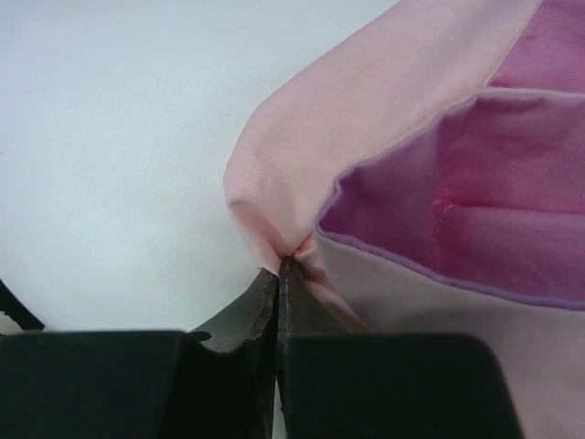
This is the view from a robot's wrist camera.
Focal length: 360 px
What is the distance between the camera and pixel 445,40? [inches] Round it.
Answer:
6 inches from the camera.
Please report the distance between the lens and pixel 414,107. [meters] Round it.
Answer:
0.16 meters.
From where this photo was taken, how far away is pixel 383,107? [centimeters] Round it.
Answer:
16 centimeters, roughly.
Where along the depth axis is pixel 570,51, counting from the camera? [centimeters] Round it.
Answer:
Estimated at 15 centimeters.
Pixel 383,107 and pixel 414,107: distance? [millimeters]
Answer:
Around 13 millimeters, point to point.
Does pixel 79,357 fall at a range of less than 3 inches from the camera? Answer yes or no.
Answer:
Yes.
